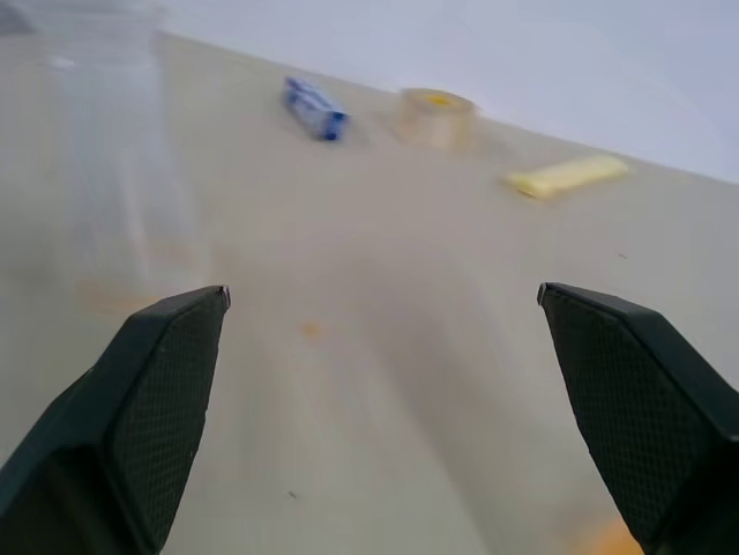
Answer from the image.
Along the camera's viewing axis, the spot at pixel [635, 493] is 6.9 centimeters out.
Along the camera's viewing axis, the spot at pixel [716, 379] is 6.2 centimeters out.
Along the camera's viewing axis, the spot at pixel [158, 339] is 6.9 centimeters out.
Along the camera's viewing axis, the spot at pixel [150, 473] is 6.4 centimeters out.
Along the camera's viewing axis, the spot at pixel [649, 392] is 6.6 centimeters out.
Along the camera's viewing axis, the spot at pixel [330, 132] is 50.2 centimeters out.
